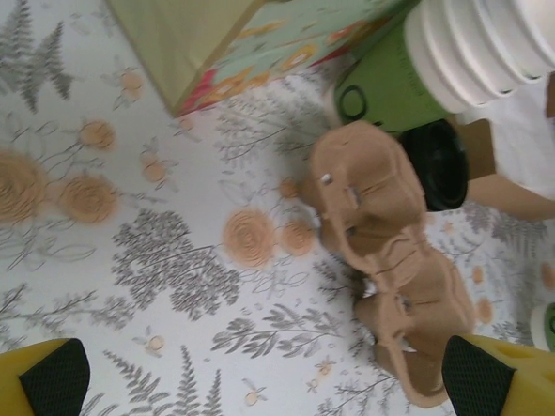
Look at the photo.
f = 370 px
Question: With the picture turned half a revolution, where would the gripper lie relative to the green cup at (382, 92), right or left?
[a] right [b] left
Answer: [a]

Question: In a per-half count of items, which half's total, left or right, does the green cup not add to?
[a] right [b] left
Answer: [b]

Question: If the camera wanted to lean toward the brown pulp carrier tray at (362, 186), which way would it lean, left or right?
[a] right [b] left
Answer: [a]

